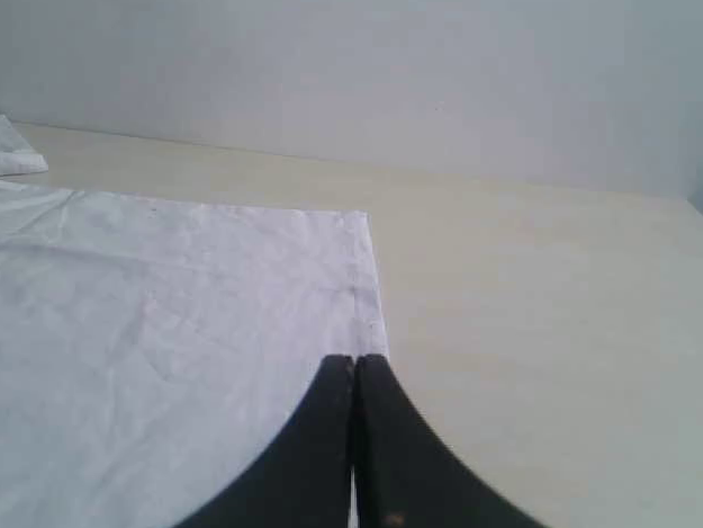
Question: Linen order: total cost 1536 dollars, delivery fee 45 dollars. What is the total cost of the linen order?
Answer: The total cost of the linen order is 1536 dollars.

Question: Check the photo: how much farther is the spot at pixel (x=396, y=42) than the hem at (x=368, y=282)?
Answer: 0.110 metres.

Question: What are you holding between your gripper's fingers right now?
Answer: Nothing that can be seen

Question: Camera-to-spot at pixel (x=565, y=276) range?
Answer: 0.506 metres.

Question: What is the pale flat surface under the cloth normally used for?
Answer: Putting things on or working at

Question: Is the spot at pixel (x=664, y=410) more distant from the camera than 0.2 metres? Reply YES or NO.
Answer: YES.

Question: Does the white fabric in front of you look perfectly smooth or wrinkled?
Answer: The white fabric has soft wrinkles and creases across it.

